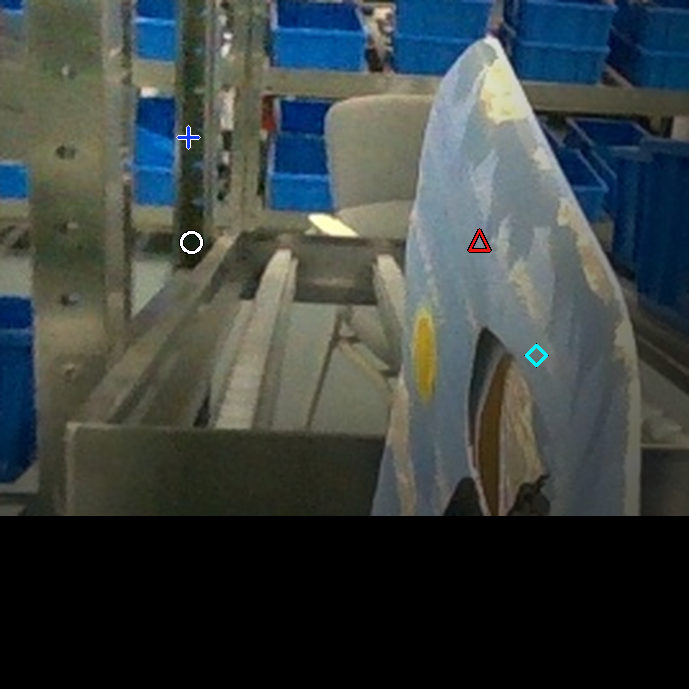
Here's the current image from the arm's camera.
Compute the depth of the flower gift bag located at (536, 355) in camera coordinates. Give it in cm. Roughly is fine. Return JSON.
{"value_cm": 8}
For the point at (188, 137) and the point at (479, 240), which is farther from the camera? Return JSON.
{"value": "point at (188, 137)"}
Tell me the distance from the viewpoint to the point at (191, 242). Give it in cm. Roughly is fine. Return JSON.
{"value_cm": 123}
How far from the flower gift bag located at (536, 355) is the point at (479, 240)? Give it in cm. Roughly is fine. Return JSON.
{"value_cm": 2}
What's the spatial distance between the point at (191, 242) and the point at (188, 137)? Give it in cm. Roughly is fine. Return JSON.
{"value_cm": 13}
